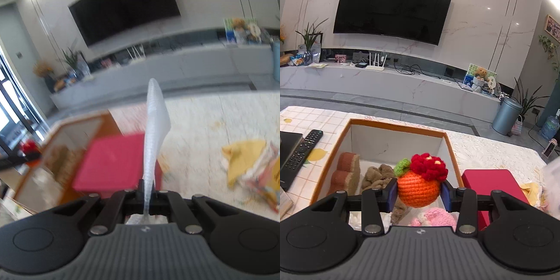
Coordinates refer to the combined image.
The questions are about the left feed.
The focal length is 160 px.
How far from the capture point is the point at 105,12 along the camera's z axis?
1365 millimetres

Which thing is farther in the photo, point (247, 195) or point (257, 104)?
point (257, 104)

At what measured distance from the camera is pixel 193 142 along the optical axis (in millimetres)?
382

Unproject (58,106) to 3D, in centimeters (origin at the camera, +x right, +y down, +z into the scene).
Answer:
(-143.5, -59.1, 252.8)

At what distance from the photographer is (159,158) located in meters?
0.385

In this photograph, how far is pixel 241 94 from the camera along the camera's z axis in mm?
443

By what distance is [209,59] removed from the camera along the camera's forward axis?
4.429 feet

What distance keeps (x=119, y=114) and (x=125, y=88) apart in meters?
1.400

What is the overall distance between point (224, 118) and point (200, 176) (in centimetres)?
19.8

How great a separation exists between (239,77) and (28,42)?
10.430 ft

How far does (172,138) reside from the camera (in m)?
0.420

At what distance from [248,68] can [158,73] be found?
964 millimetres

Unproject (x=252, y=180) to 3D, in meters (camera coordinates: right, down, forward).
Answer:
(0.194, 0.069, 0.222)

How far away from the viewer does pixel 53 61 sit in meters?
2.123

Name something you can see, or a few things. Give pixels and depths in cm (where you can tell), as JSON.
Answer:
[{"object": "snack packet", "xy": [278, 176], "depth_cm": 19.2}, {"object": "clear bubble-wrap sheet", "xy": [154, 133]}, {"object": "red-lidded box", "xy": [115, 161], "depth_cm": 23.9}, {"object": "yellow cloth", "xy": [243, 159], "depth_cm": 26.2}]

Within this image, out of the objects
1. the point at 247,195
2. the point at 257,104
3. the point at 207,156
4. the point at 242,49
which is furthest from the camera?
the point at 242,49

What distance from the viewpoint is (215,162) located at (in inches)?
12.39

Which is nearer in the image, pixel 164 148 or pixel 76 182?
pixel 76 182
